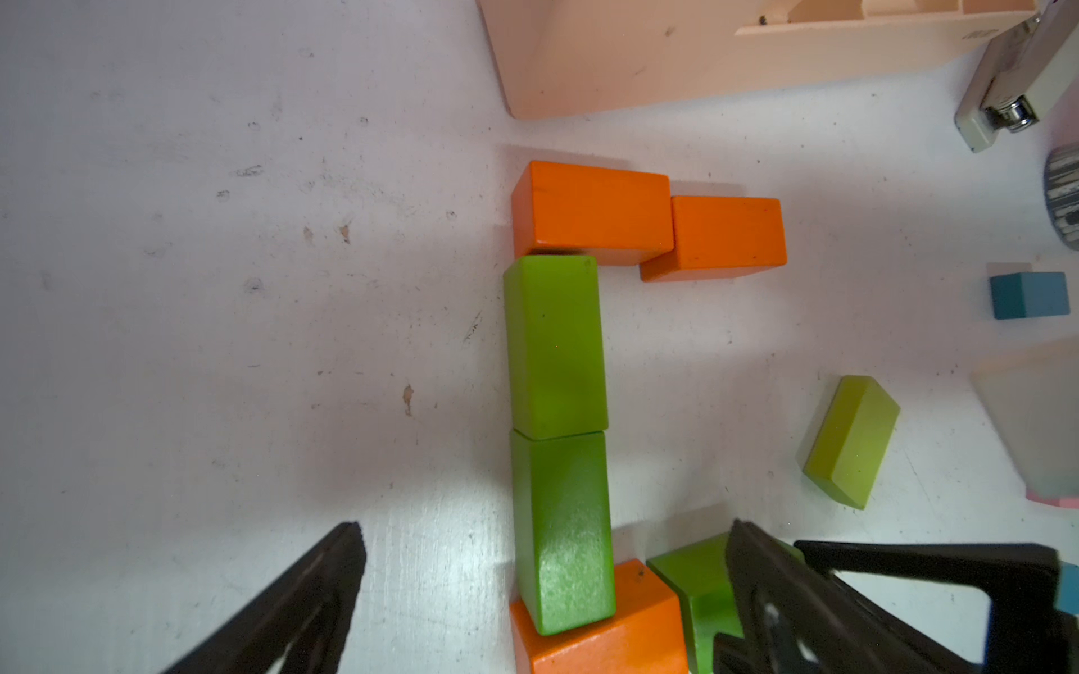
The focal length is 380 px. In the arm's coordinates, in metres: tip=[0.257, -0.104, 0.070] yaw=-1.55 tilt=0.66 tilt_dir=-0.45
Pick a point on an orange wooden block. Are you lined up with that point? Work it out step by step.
Orange wooden block: pixel (728, 232)
Spot straight below the gripper: (493, 484)
Gap right in the picture ≈ 0.092 m
Gap up in the picture ≈ 0.095 m
Picture right, in the arm's axes = (cos(yaw), sin(yaw)) = (cos(-1.55), sin(-1.55)) = (0.021, -1.000)
Picture up, in the arm's axes = (-sin(yaw), cos(yaw)) = (1.000, 0.021)
Move = gap right × picture right + gap up × picture up = 0.092 × (0.021, -1.000) + 0.095 × (1.000, 0.021) = (0.097, -0.090) m
New position = tip + move = (0.257, -0.104) + (0.097, -0.090) = (0.354, -0.194) m
Distance to move = √(0.097² + (-0.090)²) = 0.132 m
Lined up (within 0.02 m)? 0.132 ≥ 0.02, so no
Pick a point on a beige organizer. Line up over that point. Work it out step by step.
Beige organizer: pixel (582, 54)
Spot straight below the gripper: (493, 484)
Gap right in the picture ≈ 0.020 m
Gap up in the picture ≈ 0.141 m
Picture right, in the arm's axes = (cos(yaw), sin(yaw)) = (cos(-1.55), sin(-1.55)) = (0.021, -1.000)
Picture up, in the arm's axes = (-sin(yaw), cos(yaw)) = (1.000, 0.021)
Move = gap right × picture right + gap up × picture up = 0.020 × (0.021, -1.000) + 0.141 × (1.000, 0.021) = (0.141, -0.017) m
New position = tip + move = (0.257, -0.104) + (0.141, -0.017) = (0.398, -0.121) m
Distance to move = √(0.141² + (-0.017)²) = 0.142 m
Lined up before moving (within 0.02 m)? 0.142 ≥ 0.02, so no
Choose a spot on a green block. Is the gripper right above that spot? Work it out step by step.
Green block: pixel (548, 284)
Spot straight below the gripper: (493, 484)
Gap right in the picture ≈ 0.012 m
Gap up in the picture ≈ 0.070 m
Picture right, in the arm's axes = (cos(yaw), sin(yaw)) = (cos(-1.55), sin(-1.55)) = (0.021, -1.000)
Picture up, in the arm's axes = (-sin(yaw), cos(yaw)) = (1.000, 0.021)
Move = gap right × picture right + gap up × picture up = 0.012 × (0.021, -1.000) + 0.070 × (1.000, 0.021) = (0.070, -0.011) m
New position = tip + move = (0.257, -0.104) + (0.070, -0.011) = (0.327, -0.115) m
Distance to move = √(0.070² + (-0.011)²) = 0.071 m
Lined up (within 0.02 m)? 0.071 ≥ 0.02, so no
